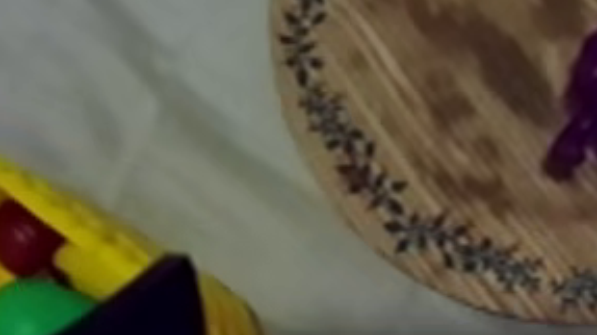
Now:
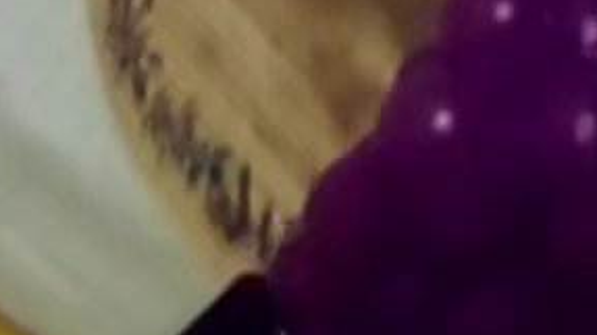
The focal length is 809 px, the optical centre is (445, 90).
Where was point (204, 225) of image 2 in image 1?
[335, 181]
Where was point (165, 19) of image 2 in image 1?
[326, 38]
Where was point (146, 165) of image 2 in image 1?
[293, 132]
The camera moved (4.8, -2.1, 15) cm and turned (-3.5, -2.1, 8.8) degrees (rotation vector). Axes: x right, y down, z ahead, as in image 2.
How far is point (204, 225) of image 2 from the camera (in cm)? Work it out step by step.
Same point in image 1: (335, 181)
Lens distortion: too large to triangulate
Depth by eye: about 28.1 cm
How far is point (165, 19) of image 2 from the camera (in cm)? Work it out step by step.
Same point in image 1: (326, 38)
Lens distortion: too large to triangulate
Depth by eye: about 28.5 cm
